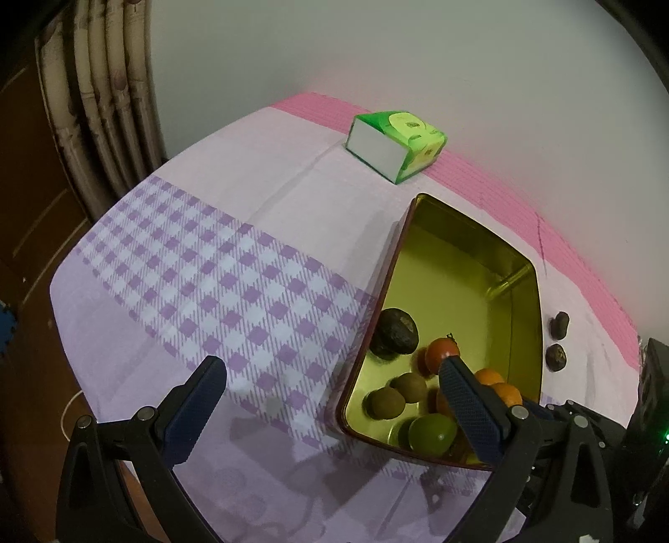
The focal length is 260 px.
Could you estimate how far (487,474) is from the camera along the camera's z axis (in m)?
0.160

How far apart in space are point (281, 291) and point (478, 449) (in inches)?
7.01

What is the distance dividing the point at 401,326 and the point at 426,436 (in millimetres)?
84

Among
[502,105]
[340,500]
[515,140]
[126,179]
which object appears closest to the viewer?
[340,500]

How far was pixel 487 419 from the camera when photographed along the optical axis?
0.064m

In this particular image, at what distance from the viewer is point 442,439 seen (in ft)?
0.470

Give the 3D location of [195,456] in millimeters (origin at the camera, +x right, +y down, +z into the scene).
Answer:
(-97, 122, 133)

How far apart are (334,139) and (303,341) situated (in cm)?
30.5

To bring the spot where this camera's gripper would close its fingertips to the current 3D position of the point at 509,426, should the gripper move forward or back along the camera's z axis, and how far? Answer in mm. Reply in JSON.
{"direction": "back", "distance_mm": 73}

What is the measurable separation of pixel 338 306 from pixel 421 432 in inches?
4.75

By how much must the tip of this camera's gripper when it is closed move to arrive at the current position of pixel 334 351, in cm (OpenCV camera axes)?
(0.2, 1.8, 6.6)

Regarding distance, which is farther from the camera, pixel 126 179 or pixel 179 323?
pixel 126 179

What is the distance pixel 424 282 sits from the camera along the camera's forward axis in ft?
0.802

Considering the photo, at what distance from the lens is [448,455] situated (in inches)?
6.24

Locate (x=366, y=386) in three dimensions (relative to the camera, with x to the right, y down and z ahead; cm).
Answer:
(2.6, 7.9, 18.6)

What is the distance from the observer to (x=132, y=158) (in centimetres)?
67.3

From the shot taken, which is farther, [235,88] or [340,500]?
[235,88]

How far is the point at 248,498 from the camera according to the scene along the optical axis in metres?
0.127

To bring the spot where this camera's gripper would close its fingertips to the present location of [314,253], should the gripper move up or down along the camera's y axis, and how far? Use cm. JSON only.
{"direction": "up", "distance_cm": 6.2}

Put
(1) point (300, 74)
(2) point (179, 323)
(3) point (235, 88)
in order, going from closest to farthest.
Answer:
(2) point (179, 323) → (1) point (300, 74) → (3) point (235, 88)

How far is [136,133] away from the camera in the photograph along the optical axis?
0.630 meters

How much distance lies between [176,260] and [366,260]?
179 mm

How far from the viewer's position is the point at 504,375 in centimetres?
21.4

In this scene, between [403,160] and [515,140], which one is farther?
[515,140]

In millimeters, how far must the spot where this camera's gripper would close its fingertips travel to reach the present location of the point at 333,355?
67

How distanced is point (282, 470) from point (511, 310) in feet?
0.951

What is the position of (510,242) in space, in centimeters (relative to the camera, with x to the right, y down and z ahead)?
(27.4, -6.5, 32.8)
